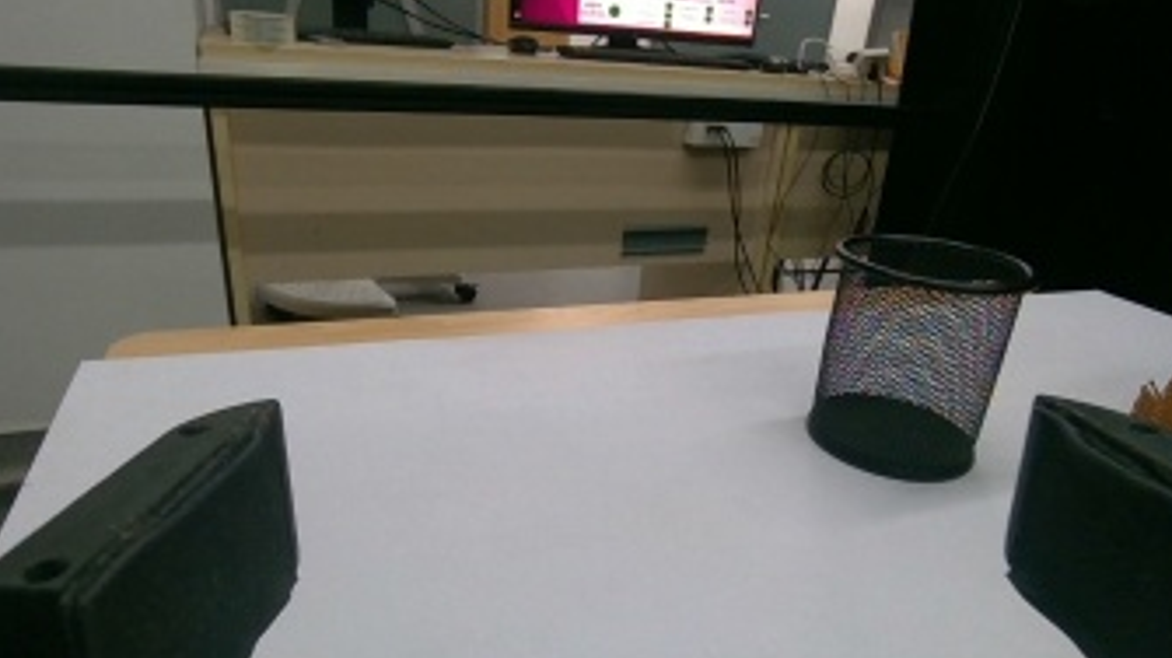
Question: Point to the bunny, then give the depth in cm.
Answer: I can't spot any bunny.

